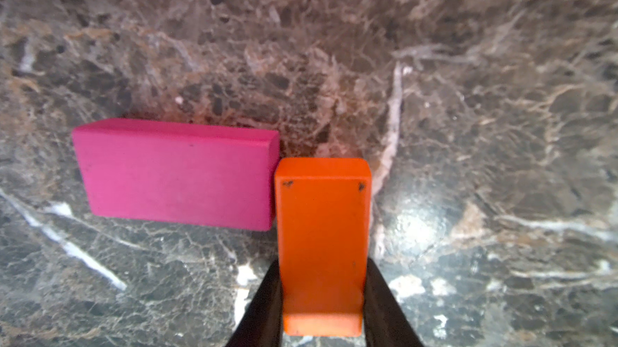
[request] Do I correct left or right to get aligned with the pink block at column 174, row 172?
[reply] left
[request] Using the camera on my hand, how far up or down is the orange block at column 324, row 187 from where I point?
[reply] up: 1.8 inches
[request] How much do I need to move up or down, in my own frame, to center the gripper on the pink block at column 174, row 172?
[reply] up: 1.8 inches
